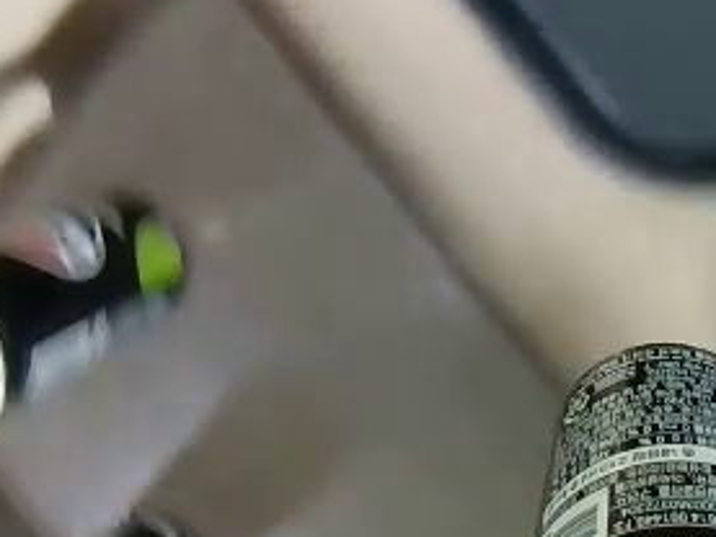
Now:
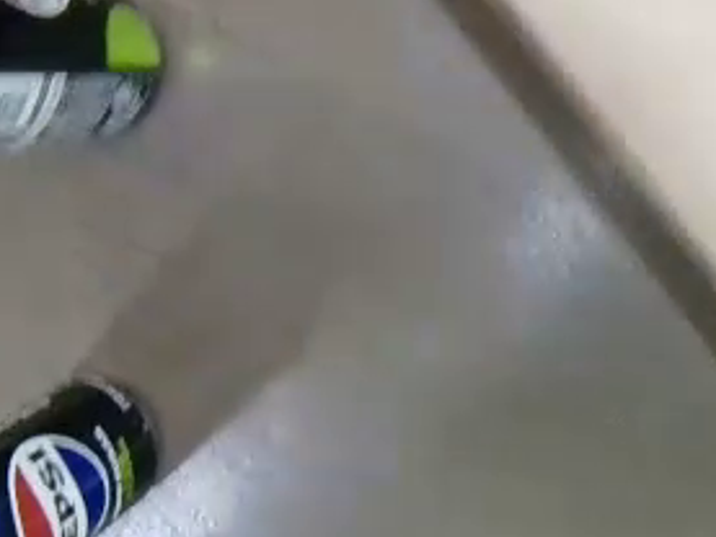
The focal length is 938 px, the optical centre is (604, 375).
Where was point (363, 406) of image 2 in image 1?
out of view
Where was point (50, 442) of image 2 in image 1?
out of view
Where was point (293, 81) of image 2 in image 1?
[298, 286]
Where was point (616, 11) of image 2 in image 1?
[565, 236]
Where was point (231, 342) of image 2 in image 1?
[259, 486]
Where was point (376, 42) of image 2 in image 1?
[365, 258]
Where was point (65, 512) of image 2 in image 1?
out of view
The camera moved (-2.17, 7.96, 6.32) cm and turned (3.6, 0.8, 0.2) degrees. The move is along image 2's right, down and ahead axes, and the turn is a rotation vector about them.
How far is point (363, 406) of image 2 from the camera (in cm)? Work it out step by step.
Match in image 1: out of view, so can't triangulate
Estimated depth ~ 29.8 cm
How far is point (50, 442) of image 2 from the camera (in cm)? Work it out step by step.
Match in image 1: out of view, so can't triangulate
Estimated depth ~ 24.9 cm
